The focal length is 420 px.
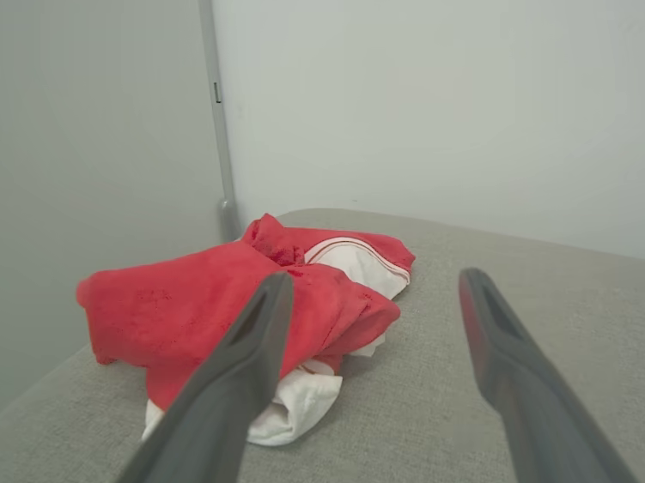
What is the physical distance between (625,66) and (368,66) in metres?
0.379

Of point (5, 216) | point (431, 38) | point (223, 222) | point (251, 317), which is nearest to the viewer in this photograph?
point (251, 317)

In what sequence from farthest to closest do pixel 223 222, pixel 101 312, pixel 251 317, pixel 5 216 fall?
1. pixel 223 222
2. pixel 5 216
3. pixel 101 312
4. pixel 251 317

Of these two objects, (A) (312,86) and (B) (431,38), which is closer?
(B) (431,38)

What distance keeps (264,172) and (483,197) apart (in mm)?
427

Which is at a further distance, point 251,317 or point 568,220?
point 568,220

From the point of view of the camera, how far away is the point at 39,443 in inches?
10.95

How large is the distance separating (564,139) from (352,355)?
50.1 centimetres

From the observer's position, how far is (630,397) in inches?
9.68

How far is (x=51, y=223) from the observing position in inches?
23.36

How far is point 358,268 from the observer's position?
1.089ft

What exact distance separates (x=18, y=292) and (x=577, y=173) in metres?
0.779

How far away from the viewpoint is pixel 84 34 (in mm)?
580

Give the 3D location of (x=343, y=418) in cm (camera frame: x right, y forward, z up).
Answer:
(1.3, 25.8, -11.0)

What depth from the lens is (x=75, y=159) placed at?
603 mm

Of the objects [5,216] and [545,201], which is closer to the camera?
[5,216]

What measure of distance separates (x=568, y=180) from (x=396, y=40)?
1.136 feet

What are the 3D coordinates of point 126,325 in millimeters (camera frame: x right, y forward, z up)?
(-108, 253, -47)

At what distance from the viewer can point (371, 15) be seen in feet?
2.122

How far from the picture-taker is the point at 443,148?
676mm

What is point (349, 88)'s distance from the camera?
2.335 feet

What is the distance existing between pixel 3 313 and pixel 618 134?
843 millimetres

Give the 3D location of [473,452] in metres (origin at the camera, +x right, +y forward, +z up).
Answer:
(0.086, 0.228, -0.123)
